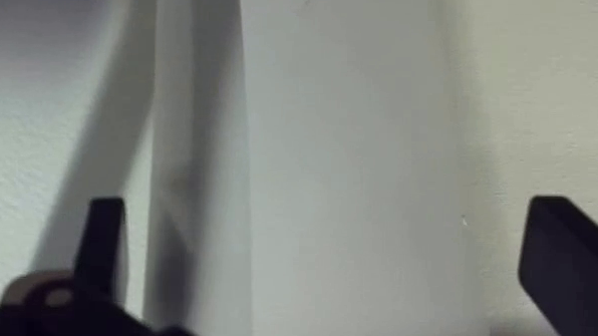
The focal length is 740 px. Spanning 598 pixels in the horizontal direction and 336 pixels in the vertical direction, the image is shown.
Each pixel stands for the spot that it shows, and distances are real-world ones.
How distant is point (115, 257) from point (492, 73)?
0.978 meters

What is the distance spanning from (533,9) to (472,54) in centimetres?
10.1

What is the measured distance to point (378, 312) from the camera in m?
0.510

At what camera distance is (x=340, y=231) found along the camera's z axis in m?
0.467

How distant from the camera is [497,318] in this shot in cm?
90.2

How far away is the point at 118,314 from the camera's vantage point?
0.109 meters

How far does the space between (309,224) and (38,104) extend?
22.4 cm

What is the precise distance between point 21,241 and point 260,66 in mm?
210

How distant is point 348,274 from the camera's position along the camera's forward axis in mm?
468

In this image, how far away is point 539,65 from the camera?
1.031m

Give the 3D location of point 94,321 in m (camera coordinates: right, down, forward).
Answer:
(-0.030, 0.023, 0.107)

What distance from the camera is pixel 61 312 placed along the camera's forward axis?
0.109m

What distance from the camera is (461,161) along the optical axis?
1.007 m

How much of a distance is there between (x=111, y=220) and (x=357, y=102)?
44.1 cm

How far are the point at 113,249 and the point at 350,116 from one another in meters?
0.421

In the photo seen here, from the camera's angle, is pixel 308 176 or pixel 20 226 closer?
pixel 20 226

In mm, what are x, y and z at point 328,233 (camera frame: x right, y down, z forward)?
(16, 39, 446)

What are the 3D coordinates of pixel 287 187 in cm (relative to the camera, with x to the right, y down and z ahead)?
(-0.7, 1.0, 39.3)

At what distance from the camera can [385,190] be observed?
59.4cm
